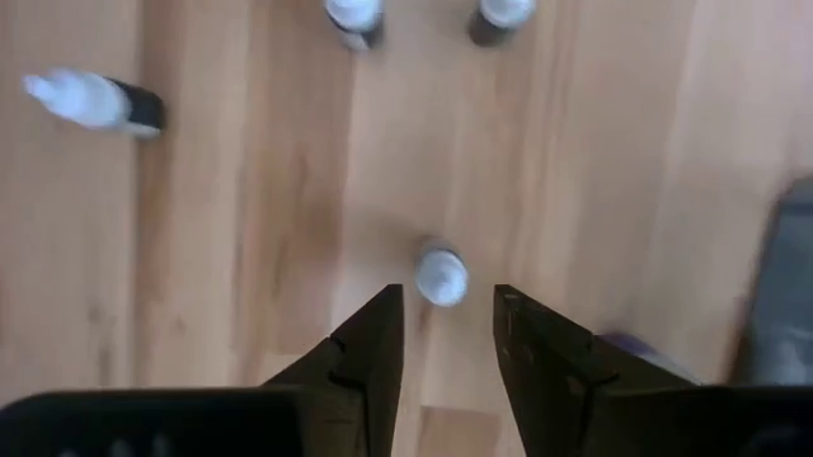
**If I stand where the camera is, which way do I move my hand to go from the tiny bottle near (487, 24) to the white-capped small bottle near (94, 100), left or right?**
left

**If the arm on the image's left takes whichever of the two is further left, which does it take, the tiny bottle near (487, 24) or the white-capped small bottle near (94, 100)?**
the white-capped small bottle

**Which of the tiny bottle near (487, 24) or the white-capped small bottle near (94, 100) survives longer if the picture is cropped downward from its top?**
the white-capped small bottle

